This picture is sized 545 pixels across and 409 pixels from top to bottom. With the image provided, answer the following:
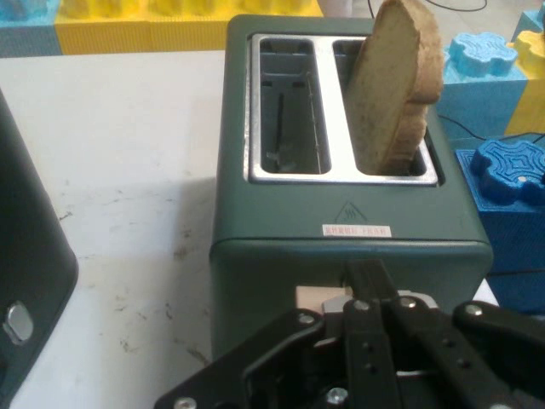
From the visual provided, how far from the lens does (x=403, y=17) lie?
276 mm

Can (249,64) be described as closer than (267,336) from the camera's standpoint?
No

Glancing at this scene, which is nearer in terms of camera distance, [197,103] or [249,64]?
[249,64]

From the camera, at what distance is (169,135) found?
1.701 ft

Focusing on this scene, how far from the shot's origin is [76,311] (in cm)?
37.4

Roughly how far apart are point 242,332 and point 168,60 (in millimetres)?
440

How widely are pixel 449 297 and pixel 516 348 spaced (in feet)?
0.39

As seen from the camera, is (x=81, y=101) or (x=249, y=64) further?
(x=81, y=101)

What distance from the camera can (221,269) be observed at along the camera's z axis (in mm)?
227

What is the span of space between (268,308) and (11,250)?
0.16 meters

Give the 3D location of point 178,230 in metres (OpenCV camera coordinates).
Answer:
(-0.079, 0.022, 0.432)

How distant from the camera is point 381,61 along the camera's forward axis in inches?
11.92

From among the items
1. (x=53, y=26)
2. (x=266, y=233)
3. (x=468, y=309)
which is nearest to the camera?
(x=468, y=309)

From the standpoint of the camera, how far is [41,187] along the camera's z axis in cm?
32.4

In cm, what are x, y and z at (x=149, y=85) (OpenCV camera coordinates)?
(-13.8, -13.3, 57.9)

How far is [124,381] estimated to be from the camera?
340 mm

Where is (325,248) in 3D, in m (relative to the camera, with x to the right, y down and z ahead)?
(0.023, 0.019, 0.223)

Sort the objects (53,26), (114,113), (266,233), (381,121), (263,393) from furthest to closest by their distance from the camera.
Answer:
(53,26)
(114,113)
(381,121)
(266,233)
(263,393)

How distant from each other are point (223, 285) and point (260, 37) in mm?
174

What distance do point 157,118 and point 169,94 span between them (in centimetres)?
4.5

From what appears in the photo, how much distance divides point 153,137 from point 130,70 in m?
0.13

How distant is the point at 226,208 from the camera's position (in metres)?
0.23

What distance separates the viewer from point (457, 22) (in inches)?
76.61
